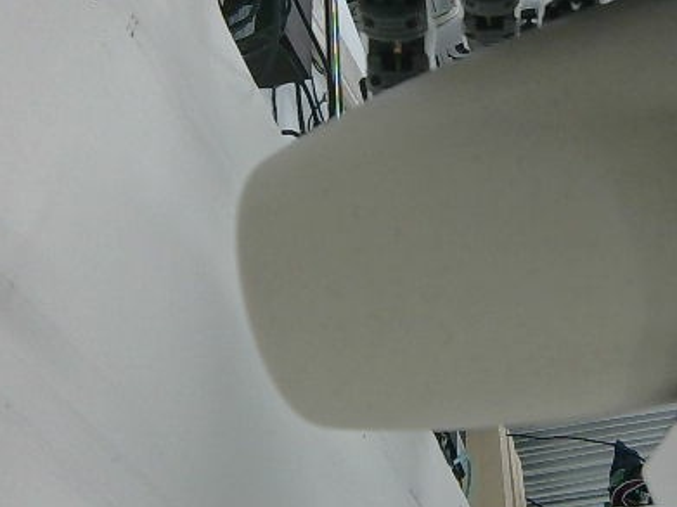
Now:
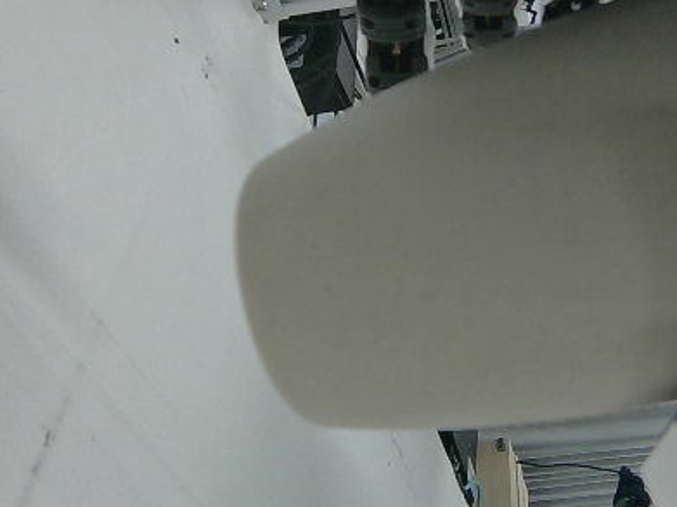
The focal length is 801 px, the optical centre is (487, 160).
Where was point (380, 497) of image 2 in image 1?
[354, 469]
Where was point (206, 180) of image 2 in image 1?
[137, 143]
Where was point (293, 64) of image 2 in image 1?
[241, 33]
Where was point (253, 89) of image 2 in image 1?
[190, 51]
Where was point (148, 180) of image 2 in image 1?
[65, 140]
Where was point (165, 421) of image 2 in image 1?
[95, 388]
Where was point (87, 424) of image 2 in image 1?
out of view
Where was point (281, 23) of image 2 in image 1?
out of view
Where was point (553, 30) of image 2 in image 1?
on the gripper
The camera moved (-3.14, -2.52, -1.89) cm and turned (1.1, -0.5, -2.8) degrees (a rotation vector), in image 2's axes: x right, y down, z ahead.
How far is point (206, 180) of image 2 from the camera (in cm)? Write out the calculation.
Match in image 1: (137, 143)
Lens distortion: small
Corrected for the turn = (137, 143) rotated by (-1.1, 0.5, 2.8) degrees = (146, 142)
Parallax in x = 146 - 206 = -60 px
Pixels from centre = 146 - 487 = -341 px
Depth = (focal length × move right - pixels from centre × move ahead) / parallax = (801 × (-3.14) - (-341) × (-1.89)) / (-60) = (-2515.14 - 644.49) / (-60) = -3159.63 / (-60) = 52.7 cm
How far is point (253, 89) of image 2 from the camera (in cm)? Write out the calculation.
Match in image 1: (190, 51)
Lens distortion: small
Corrected for the turn = (190, 51) rotated by (-1.1, 0.5, 2.8) degrees = (204, 53)
Parallax in x = 204 - 253 = -49 px
Pixels from centre = 204 - 487 = -283 px
Depth = (focal length × move right - pixels from centre × move ahead) / parallax = (801 × (-3.14) - (-283) × (-1.89)) / (-49) = (-2515.14 - 534.87) / (-49) = -3050.01 / (-49) = 62.2 cm
